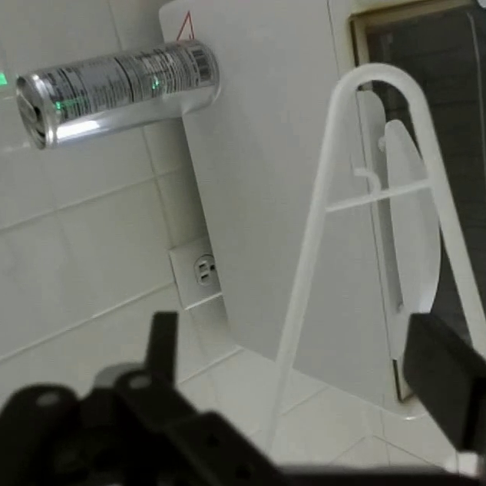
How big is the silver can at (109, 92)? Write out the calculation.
True size ≈ 16.3 cm
Edge pixels: (20, 115), (217, 66)
Size in pixels = √((217 - 20)² + (115 - 66)²) = 203 px
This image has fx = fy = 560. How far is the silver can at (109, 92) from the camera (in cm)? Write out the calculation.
Distance from the camera = focal length × true size / size in pixels = 560 × 16.3 / 203 = 45.0 cm
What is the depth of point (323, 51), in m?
0.373
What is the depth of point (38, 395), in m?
0.112
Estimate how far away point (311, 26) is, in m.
0.374
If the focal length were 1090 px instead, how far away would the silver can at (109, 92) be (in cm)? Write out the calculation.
Distance from the camera = focal length × true size / size in pixels = 1090 × 16.3 / 203 = 87.5 cm
